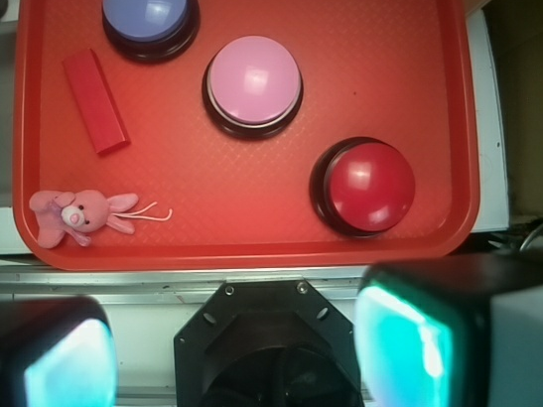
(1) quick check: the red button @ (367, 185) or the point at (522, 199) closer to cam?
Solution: The red button @ (367, 185).
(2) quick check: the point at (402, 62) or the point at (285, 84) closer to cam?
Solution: The point at (285, 84).
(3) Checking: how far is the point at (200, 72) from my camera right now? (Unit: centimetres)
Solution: 28.5 centimetres.
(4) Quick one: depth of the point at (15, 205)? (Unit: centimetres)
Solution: 25.5 centimetres.
